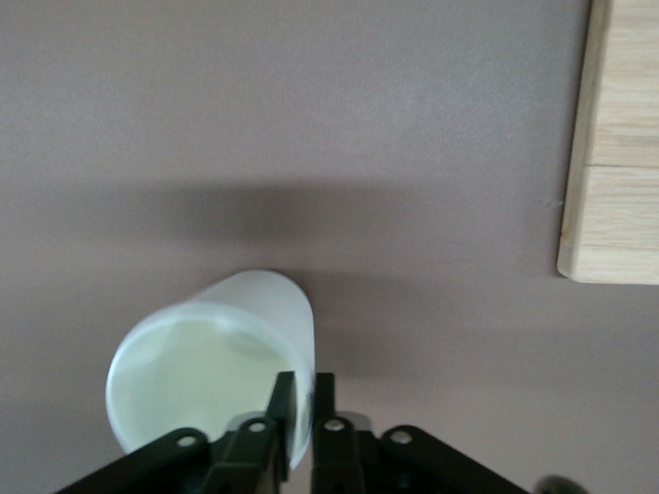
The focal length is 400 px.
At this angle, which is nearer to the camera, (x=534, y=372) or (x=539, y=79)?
(x=539, y=79)

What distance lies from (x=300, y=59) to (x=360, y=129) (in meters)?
0.043

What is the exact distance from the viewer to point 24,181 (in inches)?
8.10

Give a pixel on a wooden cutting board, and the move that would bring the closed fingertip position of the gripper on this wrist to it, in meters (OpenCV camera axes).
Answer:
(617, 154), offset (0.139, -0.102, 0.013)

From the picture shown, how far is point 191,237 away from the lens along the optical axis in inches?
8.15

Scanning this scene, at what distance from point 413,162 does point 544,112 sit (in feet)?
0.209

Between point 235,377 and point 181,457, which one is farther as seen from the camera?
point 235,377

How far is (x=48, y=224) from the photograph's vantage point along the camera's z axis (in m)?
0.210

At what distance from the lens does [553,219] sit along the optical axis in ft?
0.636

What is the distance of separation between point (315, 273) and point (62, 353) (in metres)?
0.155

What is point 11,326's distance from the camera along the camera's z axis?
22.5cm

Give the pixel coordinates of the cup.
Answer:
(206, 375)

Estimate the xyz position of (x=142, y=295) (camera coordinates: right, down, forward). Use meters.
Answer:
(-0.103, 0.026, 0.216)

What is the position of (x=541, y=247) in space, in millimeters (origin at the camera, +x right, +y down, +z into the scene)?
(104, -1, 197)

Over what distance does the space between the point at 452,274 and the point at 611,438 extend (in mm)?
131

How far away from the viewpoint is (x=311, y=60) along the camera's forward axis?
185 mm

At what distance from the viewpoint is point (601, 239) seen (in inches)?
7.29

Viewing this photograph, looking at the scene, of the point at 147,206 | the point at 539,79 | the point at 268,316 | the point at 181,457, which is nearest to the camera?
the point at 181,457

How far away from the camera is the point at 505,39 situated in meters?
0.178
